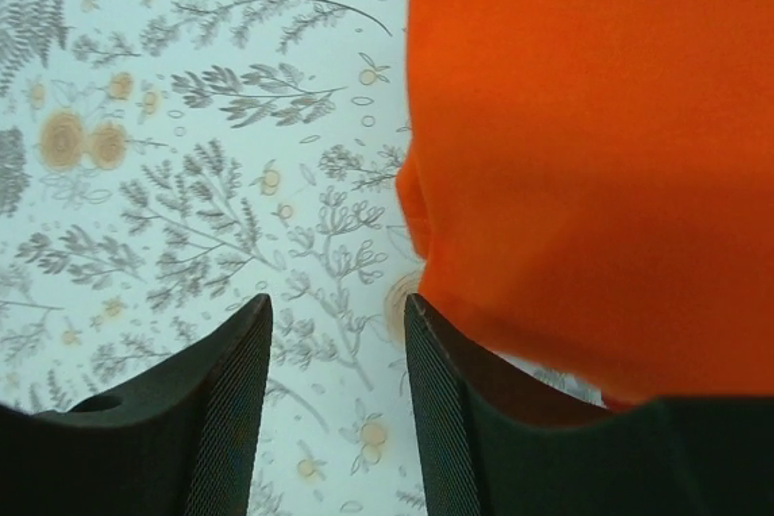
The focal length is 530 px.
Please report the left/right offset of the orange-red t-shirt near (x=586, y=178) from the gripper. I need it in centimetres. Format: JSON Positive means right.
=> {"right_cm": 5.8}
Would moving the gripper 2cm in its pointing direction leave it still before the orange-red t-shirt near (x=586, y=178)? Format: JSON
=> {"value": false}
